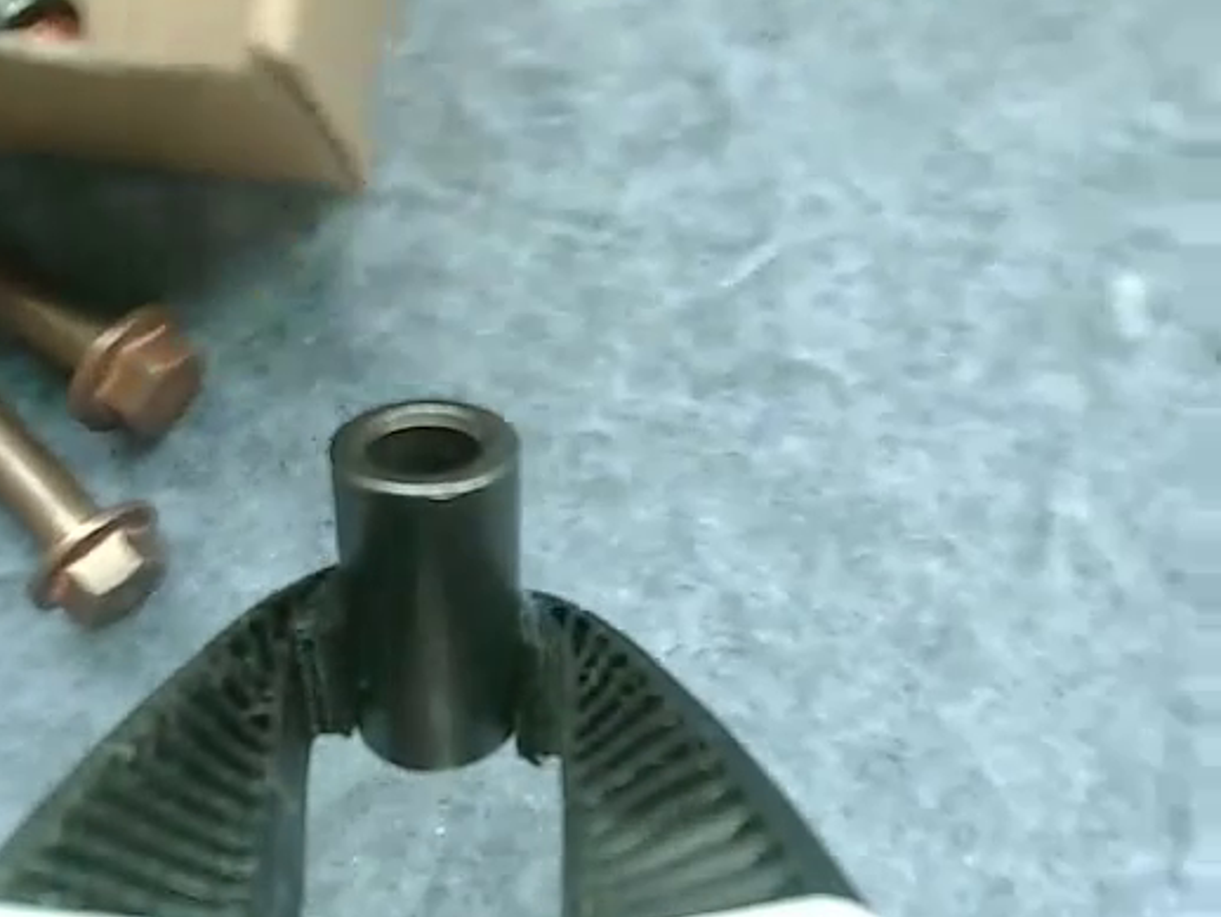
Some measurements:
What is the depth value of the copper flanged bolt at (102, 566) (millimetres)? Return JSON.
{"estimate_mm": 148}
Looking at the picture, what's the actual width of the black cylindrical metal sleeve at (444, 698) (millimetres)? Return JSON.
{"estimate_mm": 18}
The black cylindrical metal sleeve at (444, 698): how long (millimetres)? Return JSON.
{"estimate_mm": 39}
